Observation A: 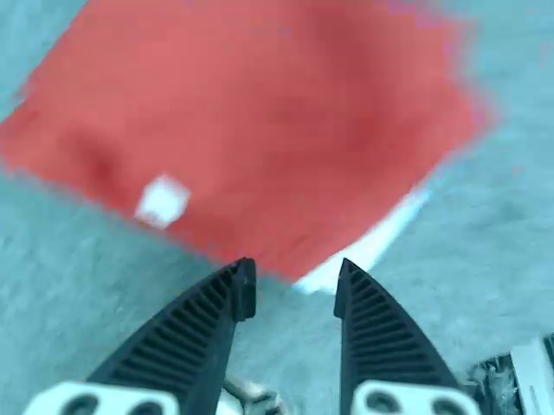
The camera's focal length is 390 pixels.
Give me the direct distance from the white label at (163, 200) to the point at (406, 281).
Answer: The real-world distance between the white label at (163, 200) and the point at (406, 281) is approximately 0.188 metres.
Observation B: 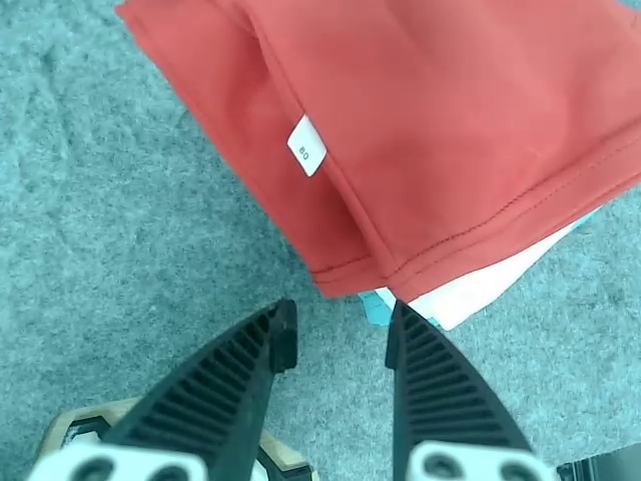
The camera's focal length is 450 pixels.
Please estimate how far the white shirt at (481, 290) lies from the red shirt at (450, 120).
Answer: The Euclidean distance from the white shirt at (481, 290) to the red shirt at (450, 120) measures 0.070 metres.
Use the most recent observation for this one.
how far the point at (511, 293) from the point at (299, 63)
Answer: The distance from the point at (511, 293) to the point at (299, 63) is 0.195 metres.
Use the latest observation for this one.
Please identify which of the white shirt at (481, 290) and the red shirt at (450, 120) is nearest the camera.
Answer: Of the red shirt at (450, 120) and the white shirt at (481, 290), the one nearer the lens is the red shirt.
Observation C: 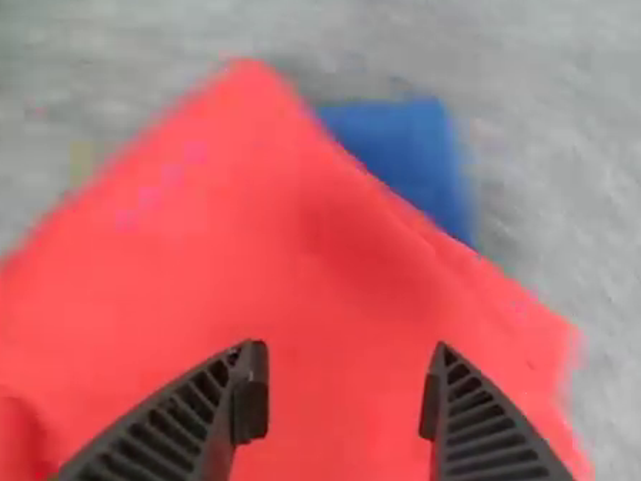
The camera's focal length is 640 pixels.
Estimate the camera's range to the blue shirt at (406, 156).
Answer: Looking through the camera, the blue shirt at (406, 156) is about 0.289 metres away.
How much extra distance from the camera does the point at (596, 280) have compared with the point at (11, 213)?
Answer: The front-to-back separation from the point at (11, 213) back to the point at (596, 280) is 0.077 metres.
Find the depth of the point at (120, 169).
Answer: Measured from the camera, the point at (120, 169) is 0.205 metres away.
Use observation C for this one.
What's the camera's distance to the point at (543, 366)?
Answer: The point at (543, 366) has a depth from the camera of 0.211 metres.
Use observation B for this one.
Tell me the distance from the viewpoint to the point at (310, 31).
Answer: In camera coordinates, the point at (310, 31) has a depth of 0.147 metres.
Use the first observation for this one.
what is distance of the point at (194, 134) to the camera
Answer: The picture puts the point at (194, 134) at a depth of 0.174 metres.
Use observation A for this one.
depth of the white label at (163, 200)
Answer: The camera depth at the white label at (163, 200) is 0.163 metres.
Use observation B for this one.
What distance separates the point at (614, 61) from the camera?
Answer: The camera is separated from the point at (614, 61) by 0.159 metres.
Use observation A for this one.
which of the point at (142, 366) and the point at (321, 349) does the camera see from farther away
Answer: Depth comparison of the point at (142, 366) and the point at (321, 349): the farther is the point at (321, 349).
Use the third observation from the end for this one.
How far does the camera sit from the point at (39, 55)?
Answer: The z-distance from the camera to the point at (39, 55) is 0.234 metres.
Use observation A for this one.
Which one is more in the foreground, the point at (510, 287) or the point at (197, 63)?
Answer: Of the point at (510, 287) and the point at (197, 63), the one in front from the camera's view is the point at (197, 63).
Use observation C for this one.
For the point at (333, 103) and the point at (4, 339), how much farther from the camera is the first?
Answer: From the viewpoint, the point at (333, 103) is farther than the point at (4, 339) by approximately 0.124 metres.
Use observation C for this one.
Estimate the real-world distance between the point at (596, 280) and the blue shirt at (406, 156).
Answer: The distance separating the point at (596, 280) and the blue shirt at (406, 156) is roughly 0.127 metres.
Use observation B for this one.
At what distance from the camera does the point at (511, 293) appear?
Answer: The depth of the point at (511, 293) is 0.274 metres.
